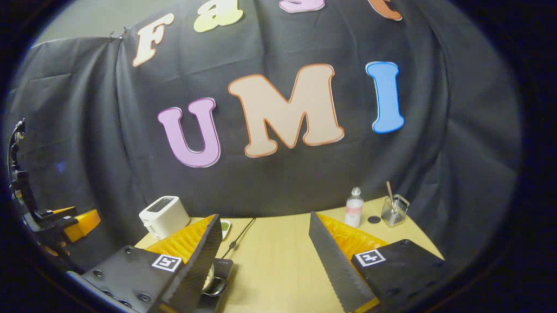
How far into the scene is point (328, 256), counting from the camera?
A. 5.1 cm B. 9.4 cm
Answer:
B
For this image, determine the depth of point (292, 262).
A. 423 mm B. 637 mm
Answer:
A
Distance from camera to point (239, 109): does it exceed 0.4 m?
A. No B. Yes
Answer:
B
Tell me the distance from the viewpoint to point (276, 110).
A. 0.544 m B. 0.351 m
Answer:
A
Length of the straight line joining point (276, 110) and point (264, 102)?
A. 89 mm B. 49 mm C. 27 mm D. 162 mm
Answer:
B
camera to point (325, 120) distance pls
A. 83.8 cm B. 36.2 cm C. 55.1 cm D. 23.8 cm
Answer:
C
